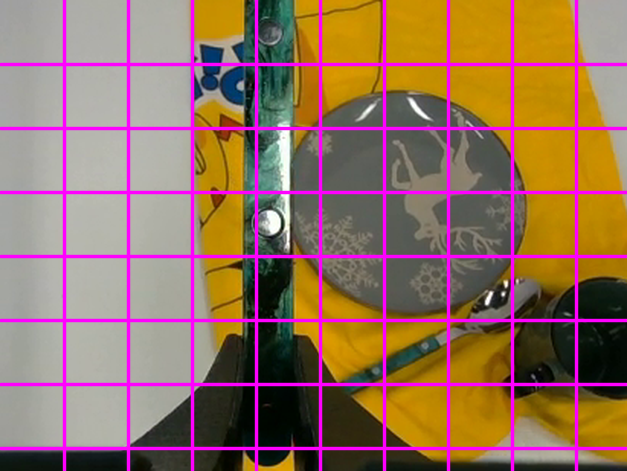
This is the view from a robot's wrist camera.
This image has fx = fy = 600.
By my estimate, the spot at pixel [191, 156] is 56 centimeters from the camera.
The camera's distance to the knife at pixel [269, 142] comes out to 14 centimeters.
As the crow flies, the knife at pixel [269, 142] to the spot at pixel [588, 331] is 44 centimeters.
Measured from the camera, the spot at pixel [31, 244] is 52 centimeters away.
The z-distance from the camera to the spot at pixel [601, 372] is 48 centimeters.
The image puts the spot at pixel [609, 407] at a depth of 50 centimeters.
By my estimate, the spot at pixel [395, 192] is 55 centimeters from the camera.
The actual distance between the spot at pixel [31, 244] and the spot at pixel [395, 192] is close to 33 centimeters.
